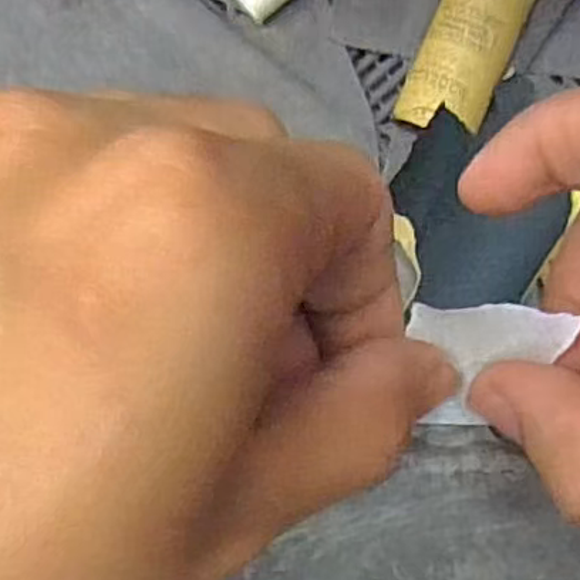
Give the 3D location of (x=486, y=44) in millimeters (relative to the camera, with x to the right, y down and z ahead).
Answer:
(145, -180, 617)

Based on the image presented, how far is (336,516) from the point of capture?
6.62 inches

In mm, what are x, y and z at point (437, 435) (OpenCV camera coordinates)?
(30, 29, 170)

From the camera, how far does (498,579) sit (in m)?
0.173

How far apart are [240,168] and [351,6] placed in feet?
1.939

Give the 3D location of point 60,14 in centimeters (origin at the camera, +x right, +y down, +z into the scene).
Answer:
(-17.4, -21.0, 66.2)

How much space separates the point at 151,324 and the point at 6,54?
0.625 m

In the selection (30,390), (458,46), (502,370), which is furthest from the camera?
(458,46)

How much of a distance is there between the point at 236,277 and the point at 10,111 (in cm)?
4.2

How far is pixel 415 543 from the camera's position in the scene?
0.170 meters

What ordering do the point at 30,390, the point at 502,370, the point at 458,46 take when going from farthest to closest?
the point at 458,46 → the point at 502,370 → the point at 30,390

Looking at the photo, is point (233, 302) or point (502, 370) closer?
point (233, 302)

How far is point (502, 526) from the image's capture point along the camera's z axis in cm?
17.1

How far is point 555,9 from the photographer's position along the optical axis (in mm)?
655

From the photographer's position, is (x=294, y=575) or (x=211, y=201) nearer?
(x=211, y=201)

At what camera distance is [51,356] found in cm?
9.3

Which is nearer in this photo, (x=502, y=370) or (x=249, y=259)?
(x=249, y=259)

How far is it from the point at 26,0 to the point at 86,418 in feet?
2.096

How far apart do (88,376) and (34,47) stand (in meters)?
0.625

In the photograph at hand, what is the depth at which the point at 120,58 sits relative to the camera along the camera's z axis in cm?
66.6

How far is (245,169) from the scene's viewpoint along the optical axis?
4.27 inches

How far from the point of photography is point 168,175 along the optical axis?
103mm

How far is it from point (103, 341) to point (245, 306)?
0.017 m
